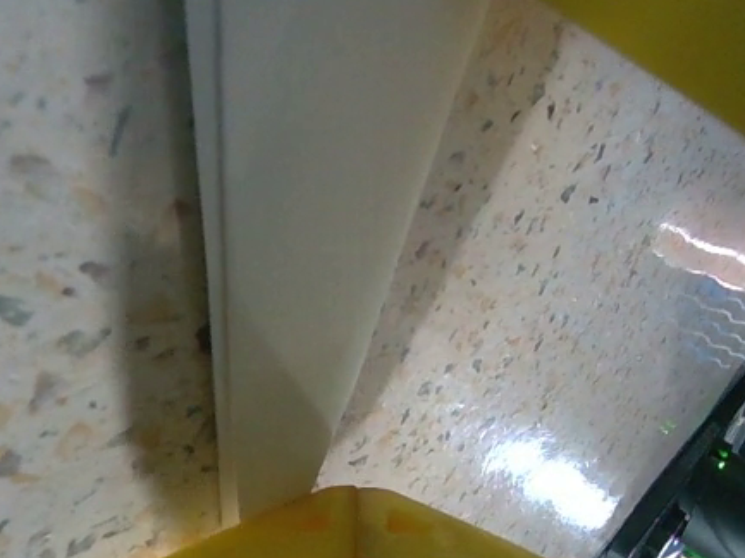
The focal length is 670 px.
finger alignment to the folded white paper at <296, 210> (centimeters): 0.6 left and 4.9 up
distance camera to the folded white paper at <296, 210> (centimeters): 6.5
